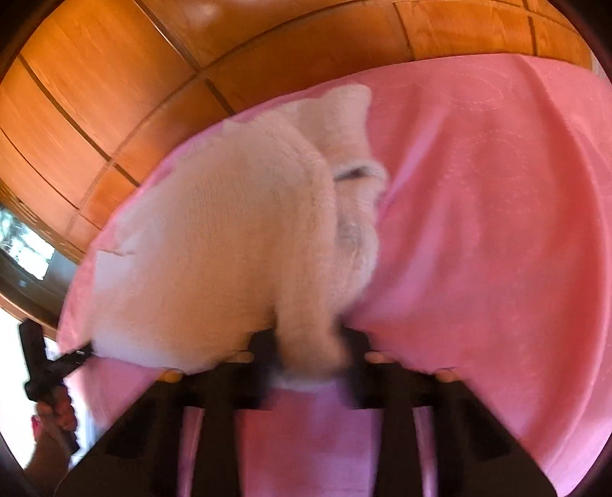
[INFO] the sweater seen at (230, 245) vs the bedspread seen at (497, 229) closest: the bedspread
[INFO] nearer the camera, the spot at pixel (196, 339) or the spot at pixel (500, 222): the spot at pixel (500, 222)
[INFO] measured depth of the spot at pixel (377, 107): 198 millimetres
